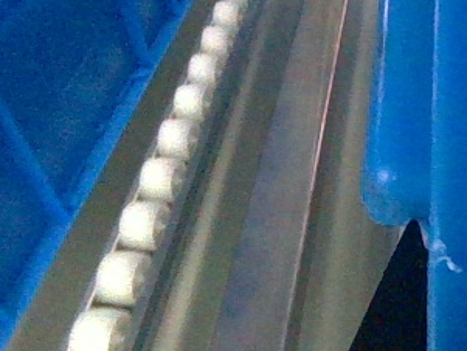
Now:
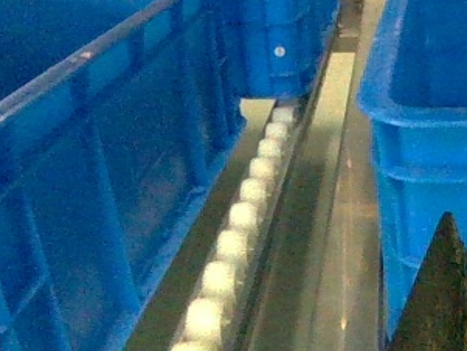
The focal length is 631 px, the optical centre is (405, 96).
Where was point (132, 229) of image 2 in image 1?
[55, 142]
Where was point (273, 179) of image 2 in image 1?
[227, 52]
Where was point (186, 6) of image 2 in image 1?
out of view
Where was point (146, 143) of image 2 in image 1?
[64, 49]
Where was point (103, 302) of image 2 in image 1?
[24, 225]
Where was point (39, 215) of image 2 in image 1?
out of view
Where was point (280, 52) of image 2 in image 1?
out of view
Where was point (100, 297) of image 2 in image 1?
[19, 223]
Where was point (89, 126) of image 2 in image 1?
out of view
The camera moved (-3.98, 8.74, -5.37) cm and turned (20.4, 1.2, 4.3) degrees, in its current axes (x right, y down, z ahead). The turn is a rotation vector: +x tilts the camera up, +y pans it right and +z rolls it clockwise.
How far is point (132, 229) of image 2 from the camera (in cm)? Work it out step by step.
Same point in image 1: (55, 142)
Lens distortion: small
With the camera's turn undone = (55, 142) rotated by (-20.4, -1.2, -4.3) degrees = (13, 418)
Disparity in y = 418 - 229 = 189 px
Pixels from centre = 418 - 96 = 322 px
Depth = (focal length × move down - pixels from centre × move ahead) / disparity = (631 × 8.74 - 322 × (-5.37)) / 189 = (5514.94 - (-1729.14)) / 189 = 7244.08 / 189 = 38.3 cm
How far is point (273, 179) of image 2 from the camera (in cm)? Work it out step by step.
Same point in image 1: (227, 52)
Lens distortion: small
With the camera's turn undone = (227, 52) rotated by (-20.4, -1.2, -4.3) degrees = (210, 297)
Disparity in y = 297 - 179 = 118 px
Pixels from centre = 297 - 96 = 201 px
Depth = (focal length × move down - pixels from centre × move ahead) / disparity = (631 × 8.74 - 201 × (-5.37)) / 118 = (5514.94 - (-1079.37)) / 118 = 6594.31 / 118 = 55.9 cm
